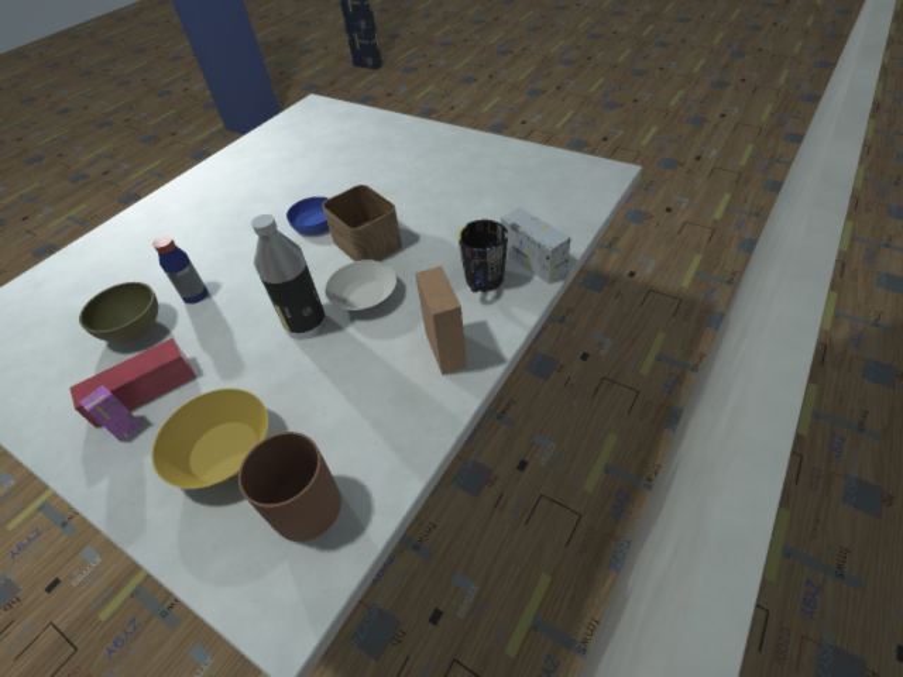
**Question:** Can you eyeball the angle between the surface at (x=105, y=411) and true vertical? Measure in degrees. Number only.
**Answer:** 0

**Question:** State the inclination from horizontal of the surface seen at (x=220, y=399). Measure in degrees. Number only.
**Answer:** 58

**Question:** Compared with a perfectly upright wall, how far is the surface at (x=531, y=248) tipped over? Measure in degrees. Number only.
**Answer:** 0

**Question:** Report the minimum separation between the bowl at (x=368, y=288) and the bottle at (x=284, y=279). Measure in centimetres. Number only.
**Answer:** 1.2

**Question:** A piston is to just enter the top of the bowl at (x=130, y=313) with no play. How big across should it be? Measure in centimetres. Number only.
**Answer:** 10.5

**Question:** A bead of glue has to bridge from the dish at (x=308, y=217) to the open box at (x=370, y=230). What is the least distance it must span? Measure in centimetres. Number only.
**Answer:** 2.0

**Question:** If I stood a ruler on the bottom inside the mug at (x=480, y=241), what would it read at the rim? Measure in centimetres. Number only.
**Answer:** 8.7

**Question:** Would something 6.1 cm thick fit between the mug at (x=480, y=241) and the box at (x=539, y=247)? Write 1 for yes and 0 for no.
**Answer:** 0

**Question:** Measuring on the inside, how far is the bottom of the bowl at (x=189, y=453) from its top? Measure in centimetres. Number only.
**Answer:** 4.0

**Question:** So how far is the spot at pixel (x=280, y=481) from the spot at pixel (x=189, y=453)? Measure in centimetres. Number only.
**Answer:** 14.8

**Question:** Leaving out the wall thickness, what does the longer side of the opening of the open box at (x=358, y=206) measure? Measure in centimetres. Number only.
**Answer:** 11.1

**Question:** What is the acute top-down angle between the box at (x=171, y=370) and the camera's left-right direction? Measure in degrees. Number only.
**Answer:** 35

